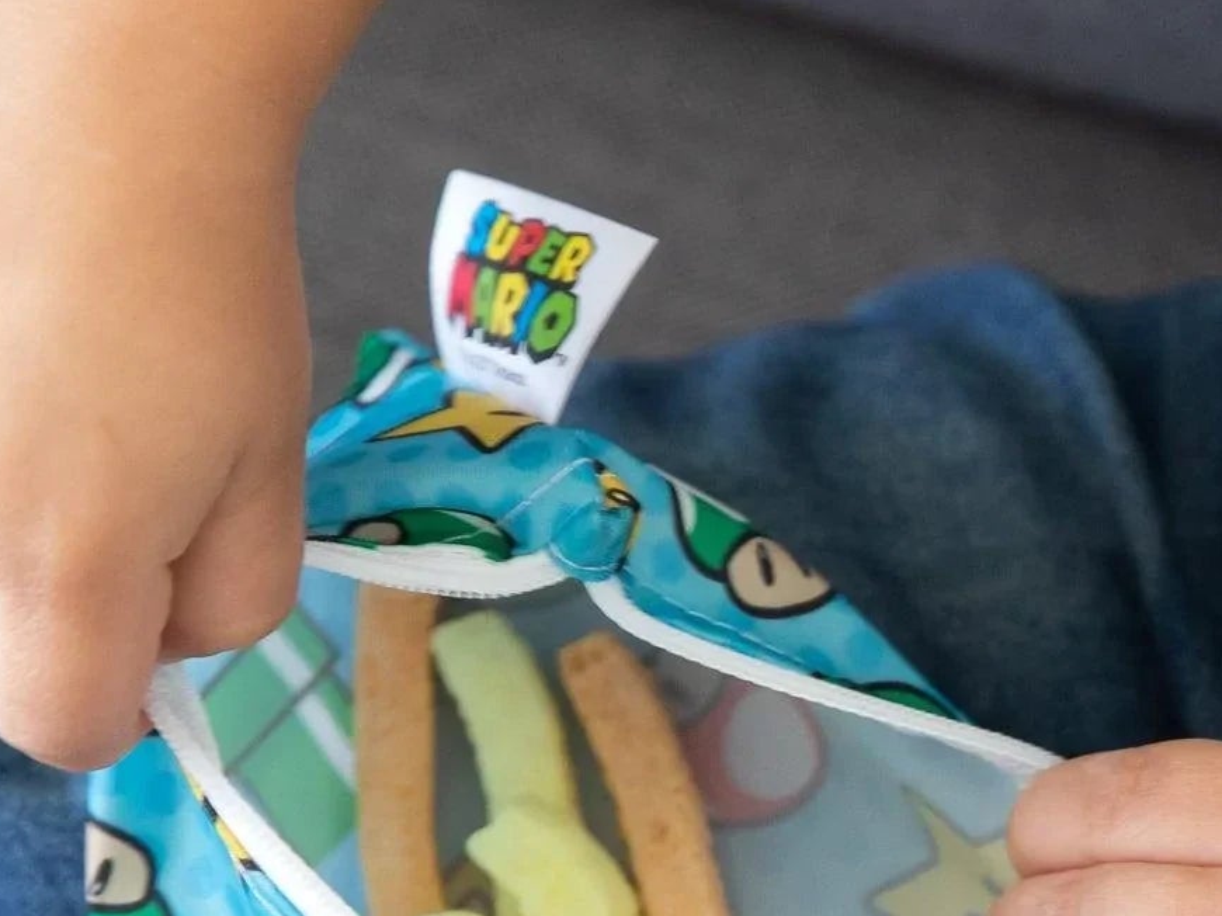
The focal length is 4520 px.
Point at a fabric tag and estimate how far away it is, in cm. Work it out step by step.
Location: (521, 287)
Edges: (518, 186), (533, 413)
Size in pixels = sqrt((533 - 518)^2 + (413 - 186)^2) = 227 px
Actual size ≈ 2.7 cm
Depth = focal length * actual size / size in pixels = 4520 * 2.7 / 227 = 53.8 cm
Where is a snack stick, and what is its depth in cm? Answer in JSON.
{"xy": [667, 863], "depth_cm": 54.7}
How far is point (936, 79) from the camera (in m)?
0.762
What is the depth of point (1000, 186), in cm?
75.1
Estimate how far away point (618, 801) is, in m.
0.553
